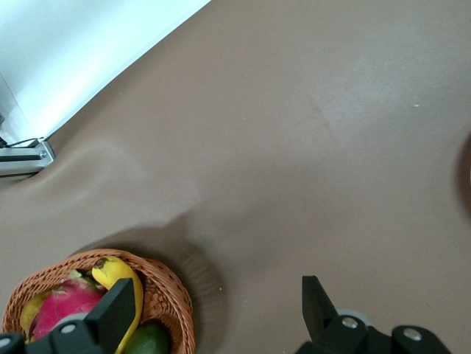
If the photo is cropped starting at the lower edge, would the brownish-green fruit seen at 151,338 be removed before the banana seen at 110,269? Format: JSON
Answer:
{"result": "yes"}
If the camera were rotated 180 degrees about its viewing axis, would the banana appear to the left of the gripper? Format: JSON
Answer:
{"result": "no"}
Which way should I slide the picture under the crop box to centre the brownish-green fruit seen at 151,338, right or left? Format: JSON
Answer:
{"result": "right"}
